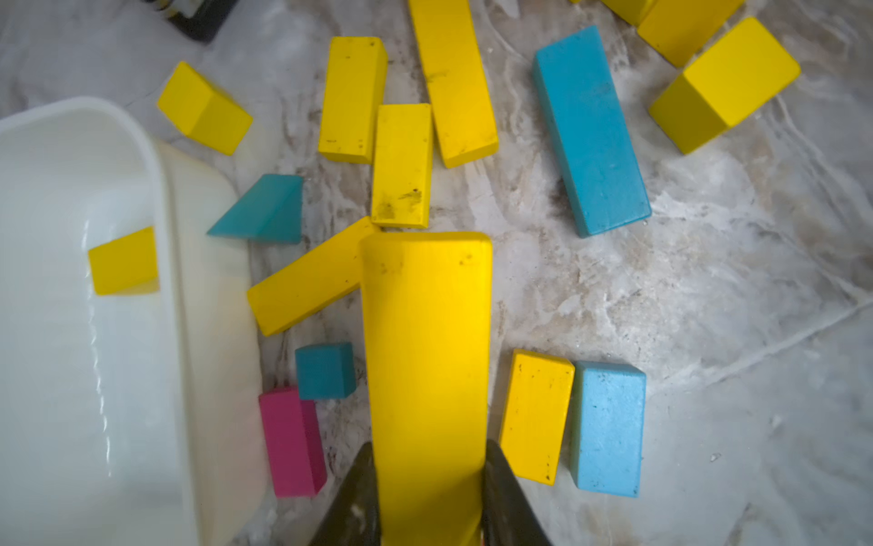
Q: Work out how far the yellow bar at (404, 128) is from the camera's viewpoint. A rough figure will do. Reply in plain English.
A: Roughly 17 cm.
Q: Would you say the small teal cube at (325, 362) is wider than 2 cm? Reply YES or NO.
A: YES
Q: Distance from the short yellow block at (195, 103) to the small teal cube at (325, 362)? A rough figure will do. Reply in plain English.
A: It's about 16 cm.
